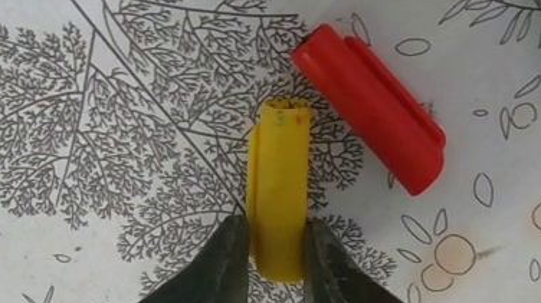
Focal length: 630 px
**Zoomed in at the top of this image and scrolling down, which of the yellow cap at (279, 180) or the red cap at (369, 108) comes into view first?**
the red cap

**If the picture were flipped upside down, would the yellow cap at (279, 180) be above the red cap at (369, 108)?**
yes

